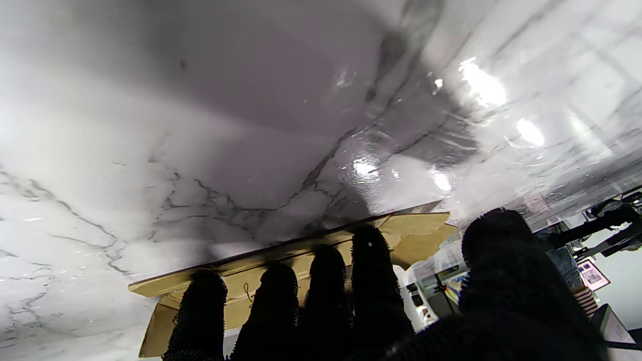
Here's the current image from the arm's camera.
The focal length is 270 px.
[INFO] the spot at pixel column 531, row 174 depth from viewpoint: 8 inches.
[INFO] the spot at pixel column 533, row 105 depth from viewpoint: 4 inches.
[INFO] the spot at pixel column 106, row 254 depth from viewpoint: 4 inches.
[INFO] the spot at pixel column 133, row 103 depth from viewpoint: 2 inches.
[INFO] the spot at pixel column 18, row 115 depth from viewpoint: 2 inches.
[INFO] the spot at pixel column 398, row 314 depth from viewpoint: 4 inches.
